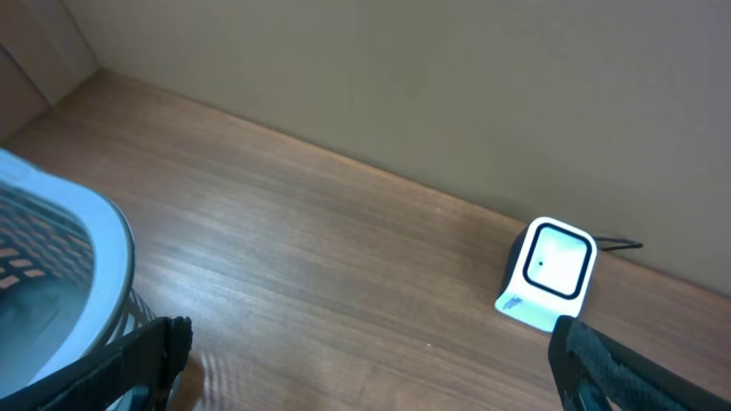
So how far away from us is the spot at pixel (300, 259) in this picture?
20.1 in
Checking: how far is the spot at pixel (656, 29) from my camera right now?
12.8 in
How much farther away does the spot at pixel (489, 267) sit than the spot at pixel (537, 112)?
4.0 in
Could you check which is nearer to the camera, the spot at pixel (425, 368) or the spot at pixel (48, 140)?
The spot at pixel (425, 368)
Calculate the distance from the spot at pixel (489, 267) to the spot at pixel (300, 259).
10.6 in
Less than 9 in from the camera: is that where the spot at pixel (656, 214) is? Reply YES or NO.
NO
